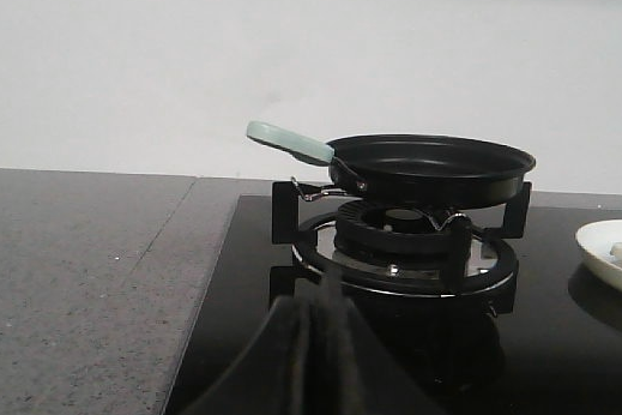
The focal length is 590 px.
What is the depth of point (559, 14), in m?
0.695
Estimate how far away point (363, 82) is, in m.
0.703
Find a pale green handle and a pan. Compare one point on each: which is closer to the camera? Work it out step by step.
Pale green handle: pixel (309, 150), depth ≈ 39.3 cm
Pan: pixel (440, 162), depth ≈ 52.0 cm
Compare the depths: 39.3 < 52.0
Closer to the camera: pale green handle
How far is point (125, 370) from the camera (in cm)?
31.1
